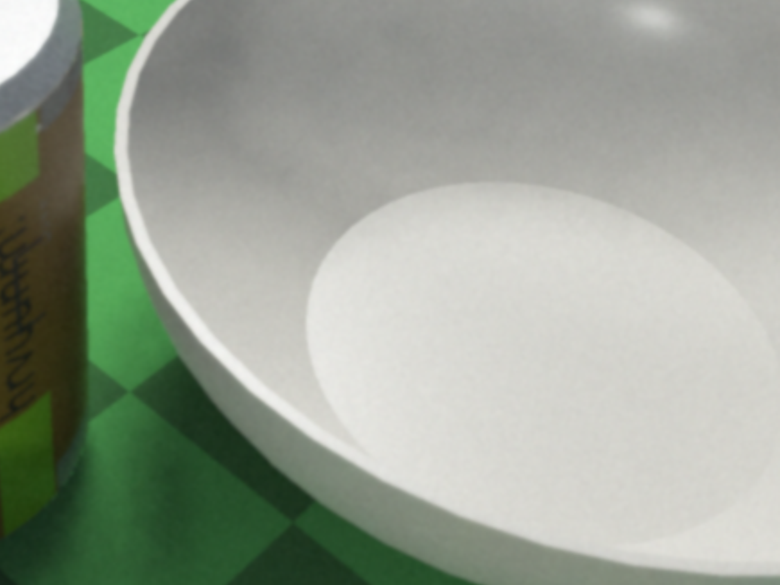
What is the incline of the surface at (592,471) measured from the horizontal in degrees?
0°
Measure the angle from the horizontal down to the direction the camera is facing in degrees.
45°
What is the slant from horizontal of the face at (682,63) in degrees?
55°
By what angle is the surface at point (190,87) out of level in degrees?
65°
